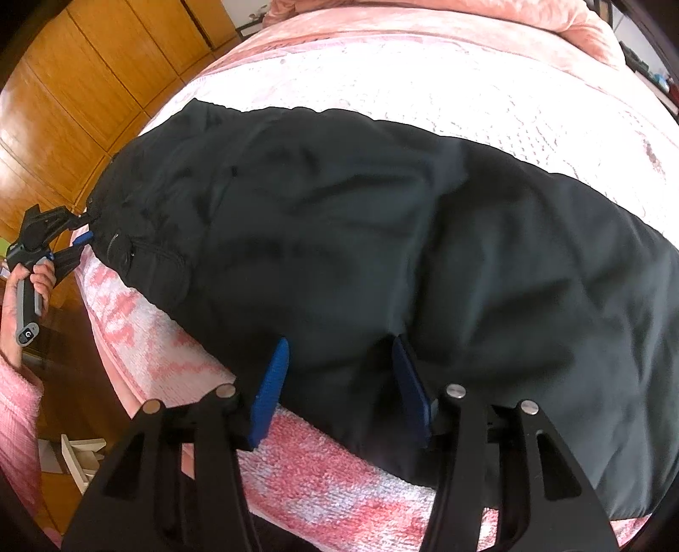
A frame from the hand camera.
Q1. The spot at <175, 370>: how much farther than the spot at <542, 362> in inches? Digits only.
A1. 2.4

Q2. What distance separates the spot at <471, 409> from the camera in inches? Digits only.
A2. 2.7

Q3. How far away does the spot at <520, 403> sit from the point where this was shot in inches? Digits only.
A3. 2.6

